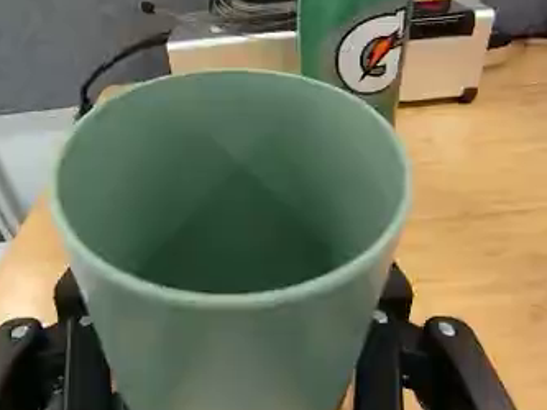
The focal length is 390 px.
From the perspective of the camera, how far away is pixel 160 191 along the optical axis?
0.380 feet

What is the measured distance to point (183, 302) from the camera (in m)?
0.061

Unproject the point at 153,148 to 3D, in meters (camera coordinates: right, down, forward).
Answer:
(-0.034, -0.016, 0.107)

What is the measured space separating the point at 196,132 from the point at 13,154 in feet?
2.413

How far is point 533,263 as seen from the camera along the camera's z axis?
0.958 ft

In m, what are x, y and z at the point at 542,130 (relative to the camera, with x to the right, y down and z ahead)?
(0.267, -0.077, 0.410)

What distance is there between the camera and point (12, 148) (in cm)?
67.1

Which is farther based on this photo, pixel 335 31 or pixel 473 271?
pixel 473 271

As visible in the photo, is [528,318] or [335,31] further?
[528,318]

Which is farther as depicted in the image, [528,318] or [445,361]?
[528,318]

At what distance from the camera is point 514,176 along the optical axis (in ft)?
1.178

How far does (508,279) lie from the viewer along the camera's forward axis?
0.283 meters

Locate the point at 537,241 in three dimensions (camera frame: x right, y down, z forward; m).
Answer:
(0.188, 0.024, 0.306)

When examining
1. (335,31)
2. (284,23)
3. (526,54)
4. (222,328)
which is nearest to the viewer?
(222,328)

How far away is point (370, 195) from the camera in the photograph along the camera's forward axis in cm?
10.0

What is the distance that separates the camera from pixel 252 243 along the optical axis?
14.0 cm

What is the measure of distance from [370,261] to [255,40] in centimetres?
36.6

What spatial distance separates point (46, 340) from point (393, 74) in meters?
0.241

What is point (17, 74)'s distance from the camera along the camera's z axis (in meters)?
0.584

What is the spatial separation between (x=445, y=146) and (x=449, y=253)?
0.459 feet

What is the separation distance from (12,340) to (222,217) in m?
0.072

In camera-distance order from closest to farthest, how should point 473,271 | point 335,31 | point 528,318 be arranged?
point 335,31, point 528,318, point 473,271

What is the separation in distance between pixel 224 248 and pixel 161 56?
52.3 centimetres
